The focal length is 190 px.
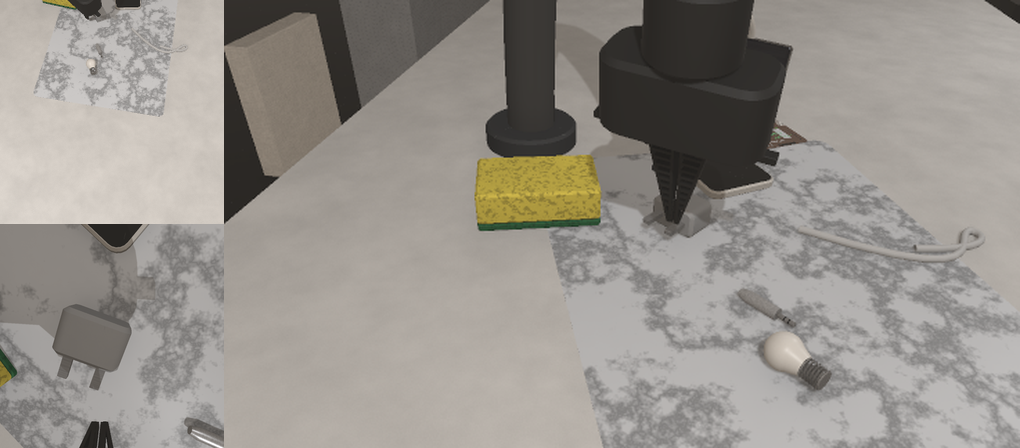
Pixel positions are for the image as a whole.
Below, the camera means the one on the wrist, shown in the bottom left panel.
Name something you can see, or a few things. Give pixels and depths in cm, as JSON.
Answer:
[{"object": "plug", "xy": [90, 341], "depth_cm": 10.5}]

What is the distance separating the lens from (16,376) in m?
0.143

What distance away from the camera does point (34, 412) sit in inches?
5.87

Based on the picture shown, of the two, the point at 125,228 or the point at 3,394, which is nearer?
the point at 125,228

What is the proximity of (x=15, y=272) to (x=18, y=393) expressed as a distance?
88mm

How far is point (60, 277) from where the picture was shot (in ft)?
0.404

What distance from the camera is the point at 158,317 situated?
0.404 feet

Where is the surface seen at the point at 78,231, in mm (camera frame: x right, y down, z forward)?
(-20, -63, 116)

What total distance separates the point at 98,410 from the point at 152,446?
0.052 metres

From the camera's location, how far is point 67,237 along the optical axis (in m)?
0.117

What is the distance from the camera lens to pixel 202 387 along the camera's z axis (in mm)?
132

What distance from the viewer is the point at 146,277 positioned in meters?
0.118

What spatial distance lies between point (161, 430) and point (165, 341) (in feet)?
0.230

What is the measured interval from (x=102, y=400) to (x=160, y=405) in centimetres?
4.3

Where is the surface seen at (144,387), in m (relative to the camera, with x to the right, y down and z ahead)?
(0.023, 0.037, 0.136)

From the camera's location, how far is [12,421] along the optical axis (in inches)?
6.01

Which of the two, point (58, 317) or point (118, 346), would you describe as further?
point (58, 317)
